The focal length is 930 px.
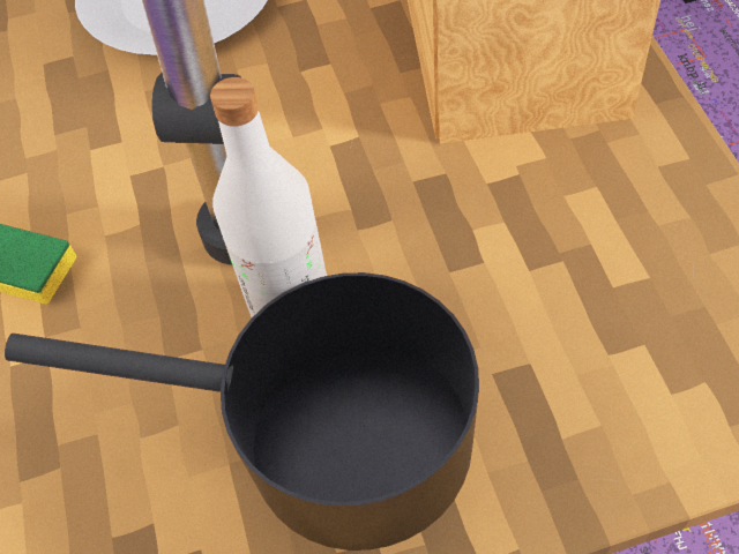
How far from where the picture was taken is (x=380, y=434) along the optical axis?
814 mm

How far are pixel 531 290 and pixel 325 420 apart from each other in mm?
234

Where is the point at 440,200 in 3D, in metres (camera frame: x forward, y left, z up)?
(0.956, -0.073, 0.079)

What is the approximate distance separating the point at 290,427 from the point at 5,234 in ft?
1.17

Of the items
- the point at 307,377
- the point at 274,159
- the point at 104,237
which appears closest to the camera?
the point at 274,159

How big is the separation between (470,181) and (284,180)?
312 mm

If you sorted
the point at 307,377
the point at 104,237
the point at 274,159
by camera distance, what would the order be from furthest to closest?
1. the point at 104,237
2. the point at 307,377
3. the point at 274,159

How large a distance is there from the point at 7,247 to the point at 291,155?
0.30 metres

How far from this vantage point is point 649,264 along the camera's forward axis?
89.4 centimetres

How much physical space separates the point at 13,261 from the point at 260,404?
11.55 inches

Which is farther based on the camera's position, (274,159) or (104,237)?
(104,237)

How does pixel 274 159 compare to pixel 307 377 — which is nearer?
pixel 274 159

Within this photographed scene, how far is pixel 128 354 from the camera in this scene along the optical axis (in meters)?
0.73

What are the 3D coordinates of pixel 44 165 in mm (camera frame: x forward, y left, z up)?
(1020, 350, 120)

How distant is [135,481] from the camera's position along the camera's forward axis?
812mm

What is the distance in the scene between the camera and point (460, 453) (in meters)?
0.70

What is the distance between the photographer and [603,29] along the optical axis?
886 mm

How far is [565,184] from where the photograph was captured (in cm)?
95.6

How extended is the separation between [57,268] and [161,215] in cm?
11.7

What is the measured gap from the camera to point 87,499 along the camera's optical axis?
0.81 meters

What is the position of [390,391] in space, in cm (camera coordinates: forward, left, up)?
(83.6, -1.9, -10.3)

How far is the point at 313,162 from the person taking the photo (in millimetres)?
996
